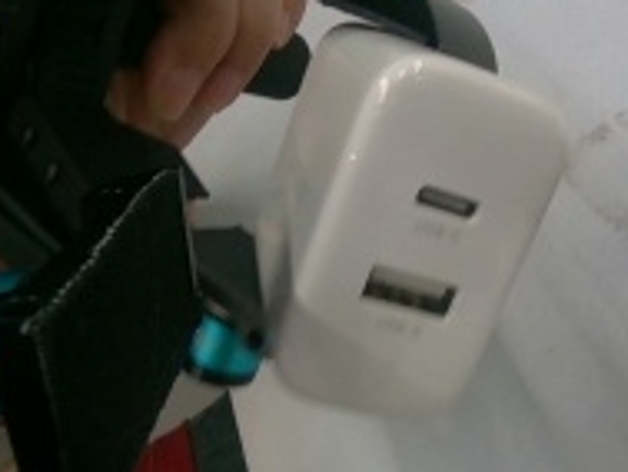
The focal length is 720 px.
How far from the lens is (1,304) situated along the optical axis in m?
0.076

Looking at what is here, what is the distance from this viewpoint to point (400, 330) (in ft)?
0.380

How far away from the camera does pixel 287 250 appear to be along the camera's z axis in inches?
4.82

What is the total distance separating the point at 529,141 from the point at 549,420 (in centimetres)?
10.7

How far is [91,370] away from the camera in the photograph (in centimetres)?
8.2

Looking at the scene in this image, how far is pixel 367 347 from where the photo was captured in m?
0.117

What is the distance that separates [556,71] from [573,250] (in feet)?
0.286

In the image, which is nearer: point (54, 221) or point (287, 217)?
point (287, 217)

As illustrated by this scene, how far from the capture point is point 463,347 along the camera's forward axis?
116mm

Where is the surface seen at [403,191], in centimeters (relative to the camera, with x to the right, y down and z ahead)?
(1.4, -0.7, 10.8)

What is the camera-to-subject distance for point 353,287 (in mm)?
114

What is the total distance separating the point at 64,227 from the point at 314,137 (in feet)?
0.199

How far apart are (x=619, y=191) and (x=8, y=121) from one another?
0.554 ft

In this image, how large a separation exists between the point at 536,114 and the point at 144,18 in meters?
0.113

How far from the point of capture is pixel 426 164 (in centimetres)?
10.7

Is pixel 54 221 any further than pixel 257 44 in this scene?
No

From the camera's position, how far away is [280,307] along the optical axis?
0.399 feet

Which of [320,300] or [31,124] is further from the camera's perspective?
[31,124]

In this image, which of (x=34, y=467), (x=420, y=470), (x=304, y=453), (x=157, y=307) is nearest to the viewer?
(x=34, y=467)

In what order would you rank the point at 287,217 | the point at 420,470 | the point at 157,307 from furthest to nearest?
the point at 420,470
the point at 287,217
the point at 157,307

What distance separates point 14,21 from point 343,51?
0.255 feet

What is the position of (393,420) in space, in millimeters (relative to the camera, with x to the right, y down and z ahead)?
(24, 56, 216)

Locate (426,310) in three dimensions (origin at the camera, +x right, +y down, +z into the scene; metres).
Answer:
(0.018, 0.012, 0.115)
